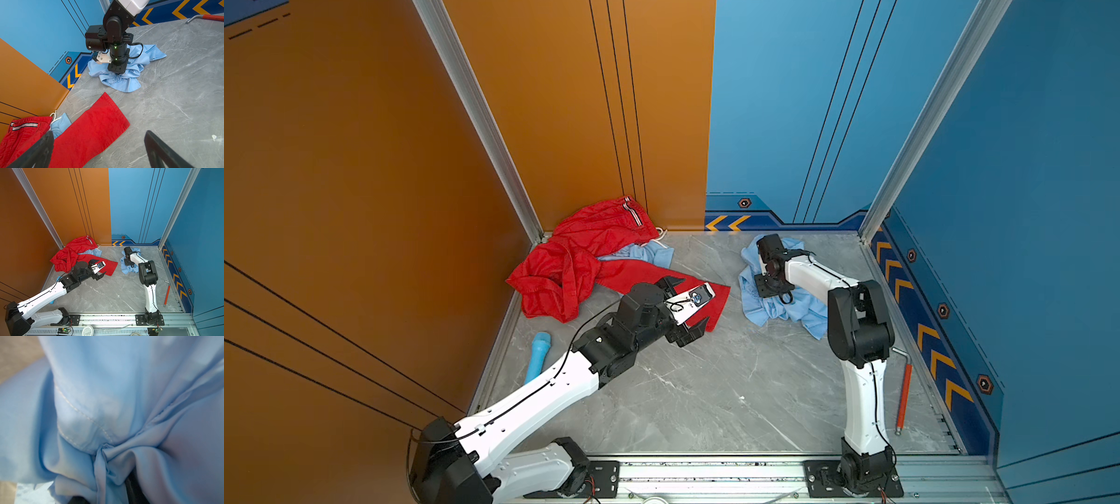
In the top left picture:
**Question:** What is the depth gap between the gripper fingertips and the red trouser leg at (92, 131), along the approach direction only?
**Answer:** 18.7 centimetres.

**Question:** I need to center on the red trouser leg at (92, 131). Shift left or right?
**Answer:** Left.

